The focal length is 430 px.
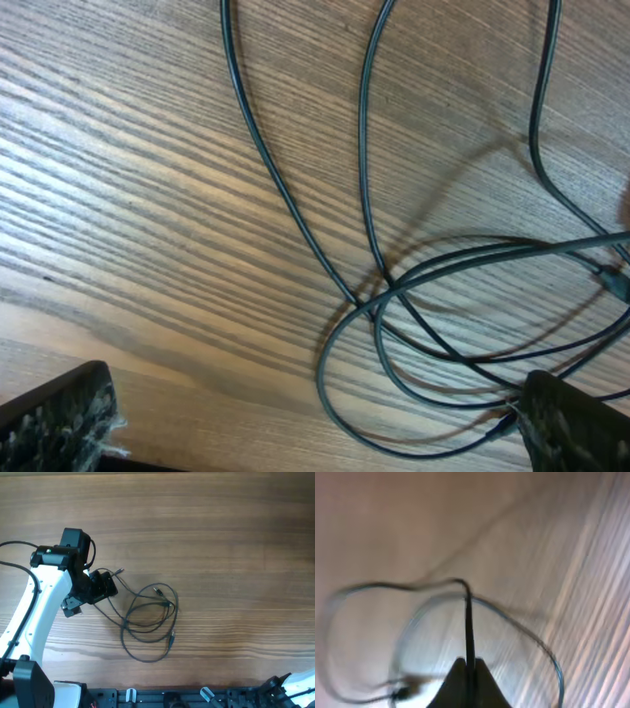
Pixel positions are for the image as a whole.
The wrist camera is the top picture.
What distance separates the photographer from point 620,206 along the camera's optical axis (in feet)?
0.692

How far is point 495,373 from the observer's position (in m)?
0.265

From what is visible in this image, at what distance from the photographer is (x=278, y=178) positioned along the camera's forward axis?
7.39 inches

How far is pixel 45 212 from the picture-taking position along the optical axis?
19.2 cm

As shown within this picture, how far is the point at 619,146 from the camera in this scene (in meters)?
0.195

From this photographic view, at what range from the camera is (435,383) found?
0.873ft

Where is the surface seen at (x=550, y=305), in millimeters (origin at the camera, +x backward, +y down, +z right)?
(-240, 39, 135)

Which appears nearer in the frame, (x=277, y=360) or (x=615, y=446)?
(x=615, y=446)

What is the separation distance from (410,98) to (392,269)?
86 millimetres

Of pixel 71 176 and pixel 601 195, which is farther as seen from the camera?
pixel 601 195

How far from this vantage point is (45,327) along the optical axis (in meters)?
0.224

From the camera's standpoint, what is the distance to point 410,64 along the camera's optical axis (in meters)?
0.171

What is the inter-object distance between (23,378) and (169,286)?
0.109 meters

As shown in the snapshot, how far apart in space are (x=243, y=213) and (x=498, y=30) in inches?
5.17

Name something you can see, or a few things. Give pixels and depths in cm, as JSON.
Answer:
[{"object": "crossing", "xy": [367, 305], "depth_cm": 22.4}]

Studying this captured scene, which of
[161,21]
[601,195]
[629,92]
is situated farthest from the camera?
[601,195]

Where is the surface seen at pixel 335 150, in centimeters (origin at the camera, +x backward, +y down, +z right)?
(-18.7, -3.8, 0.9)

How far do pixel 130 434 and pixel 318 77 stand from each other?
245 millimetres
